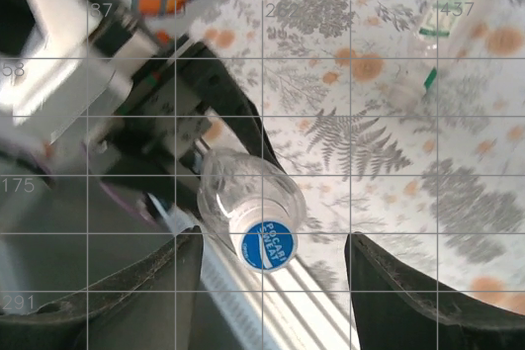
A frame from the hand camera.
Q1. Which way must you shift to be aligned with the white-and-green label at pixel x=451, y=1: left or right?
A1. Right.

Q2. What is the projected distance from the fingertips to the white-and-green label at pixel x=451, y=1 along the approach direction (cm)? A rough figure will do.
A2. Looks like 39 centimeters.

